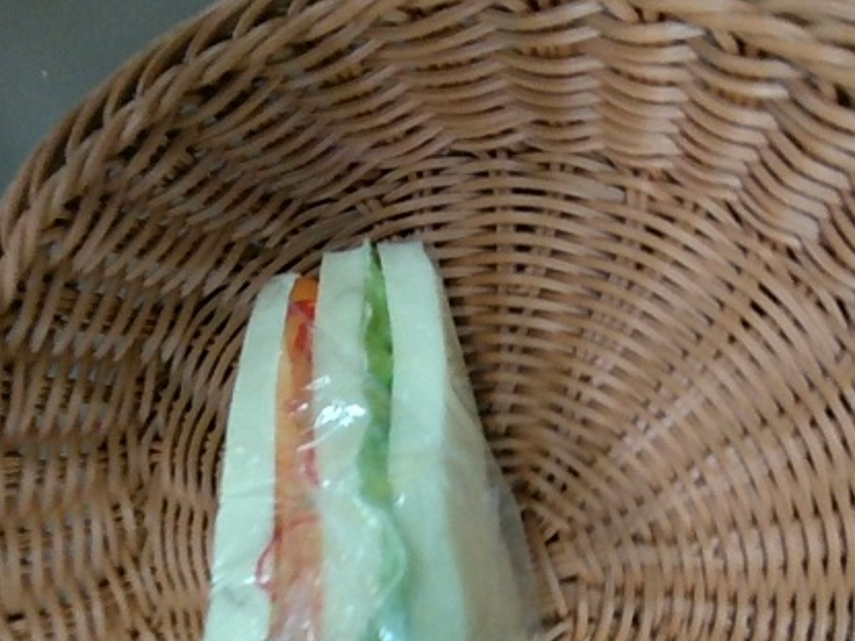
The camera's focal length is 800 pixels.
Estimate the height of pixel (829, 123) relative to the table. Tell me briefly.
It's 40 mm up.
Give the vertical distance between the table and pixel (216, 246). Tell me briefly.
Its height is 18 mm.
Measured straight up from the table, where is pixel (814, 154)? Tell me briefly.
It's 34 mm up.
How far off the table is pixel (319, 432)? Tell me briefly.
Its height is 60 mm.
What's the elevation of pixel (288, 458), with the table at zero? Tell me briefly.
Its height is 63 mm.
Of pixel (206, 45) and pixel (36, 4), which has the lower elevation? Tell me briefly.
It's pixel (36, 4).
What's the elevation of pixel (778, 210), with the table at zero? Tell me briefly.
Its height is 16 mm.
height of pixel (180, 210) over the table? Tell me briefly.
Its height is 31 mm.
